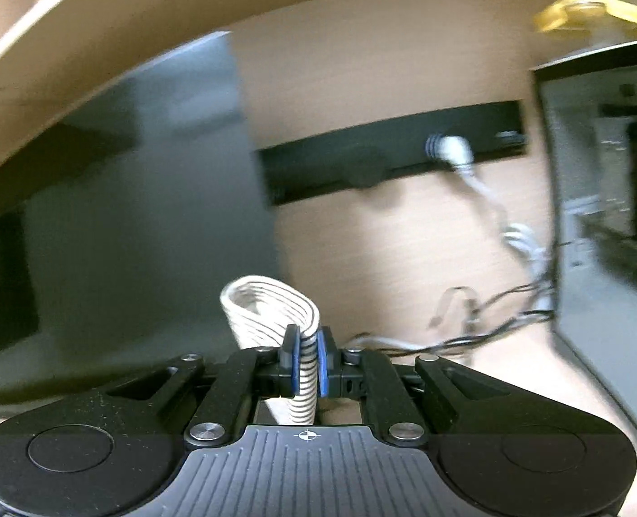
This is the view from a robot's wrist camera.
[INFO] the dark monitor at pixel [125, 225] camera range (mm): 288
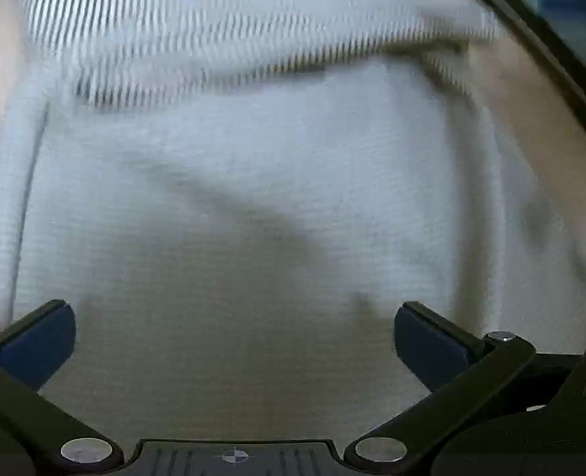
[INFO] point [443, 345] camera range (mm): 114
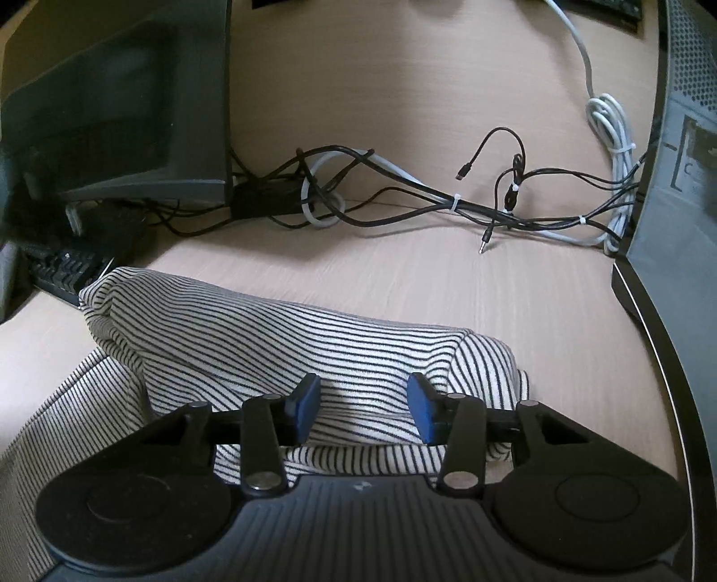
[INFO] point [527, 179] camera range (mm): 333
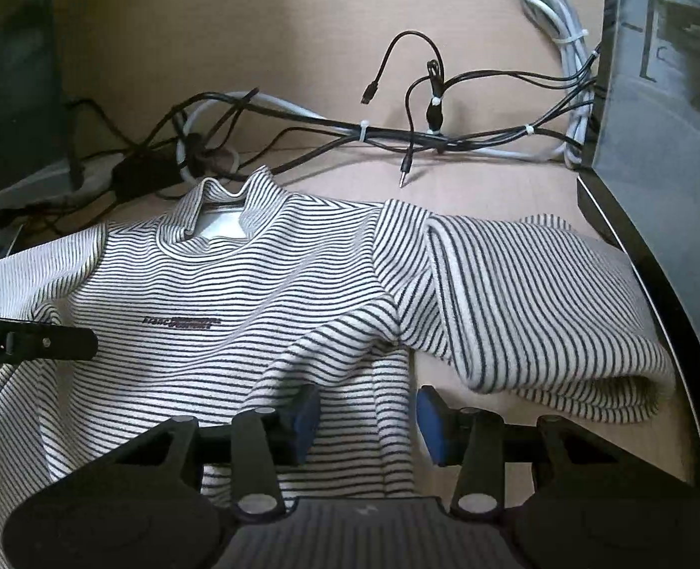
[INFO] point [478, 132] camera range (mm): 324
